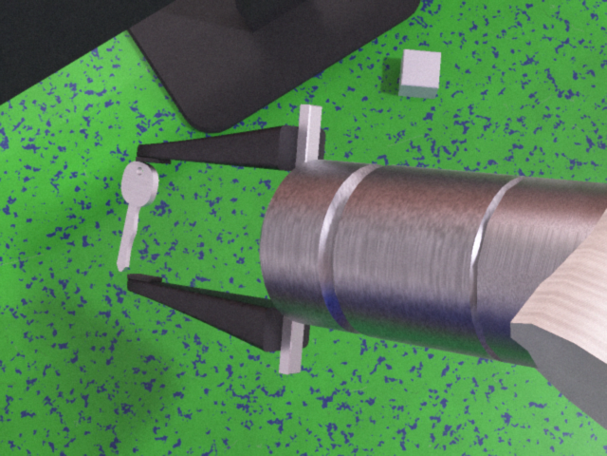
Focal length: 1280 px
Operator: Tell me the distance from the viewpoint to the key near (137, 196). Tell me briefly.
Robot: The estimated depth of the key near (137, 196) from the camera is 610 millimetres.
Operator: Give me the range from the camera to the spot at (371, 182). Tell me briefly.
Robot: Seen from the camera, the spot at (371, 182) lies at a depth of 501 millimetres.
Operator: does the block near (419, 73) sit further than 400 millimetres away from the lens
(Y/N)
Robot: Y
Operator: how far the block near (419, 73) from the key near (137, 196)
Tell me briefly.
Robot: The distance separating the block near (419, 73) and the key near (137, 196) is roughly 426 millimetres.
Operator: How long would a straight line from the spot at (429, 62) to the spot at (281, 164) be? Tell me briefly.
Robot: The distance of the spot at (429, 62) from the spot at (281, 164) is about 473 millimetres.
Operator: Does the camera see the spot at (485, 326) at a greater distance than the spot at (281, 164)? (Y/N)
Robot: N
